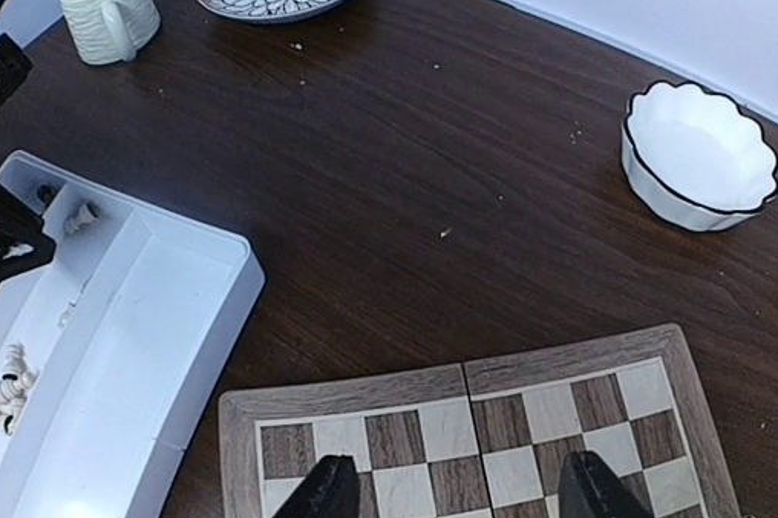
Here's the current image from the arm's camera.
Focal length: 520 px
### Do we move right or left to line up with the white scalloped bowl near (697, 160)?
right

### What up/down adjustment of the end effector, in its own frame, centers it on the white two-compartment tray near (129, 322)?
down 0.110m

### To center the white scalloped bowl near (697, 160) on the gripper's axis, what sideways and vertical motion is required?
right 0.209m, down 0.045m

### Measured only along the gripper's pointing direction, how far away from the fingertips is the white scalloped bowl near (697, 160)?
0.331m

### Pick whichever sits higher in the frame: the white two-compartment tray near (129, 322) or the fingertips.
the white two-compartment tray near (129, 322)

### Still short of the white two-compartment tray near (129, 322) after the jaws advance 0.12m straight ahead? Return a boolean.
true

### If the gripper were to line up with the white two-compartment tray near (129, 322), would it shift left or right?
left

